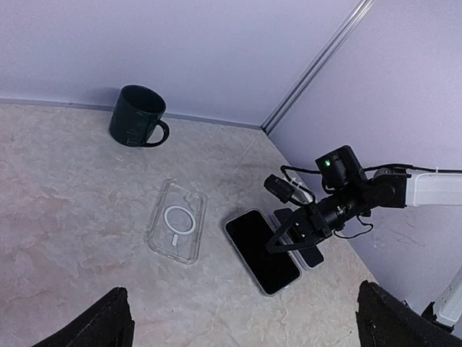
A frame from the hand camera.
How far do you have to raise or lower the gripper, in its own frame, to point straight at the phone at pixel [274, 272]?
Down: 26.7 cm.
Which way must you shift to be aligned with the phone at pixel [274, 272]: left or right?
Right.
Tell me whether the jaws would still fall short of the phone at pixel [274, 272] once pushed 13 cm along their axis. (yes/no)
Yes.
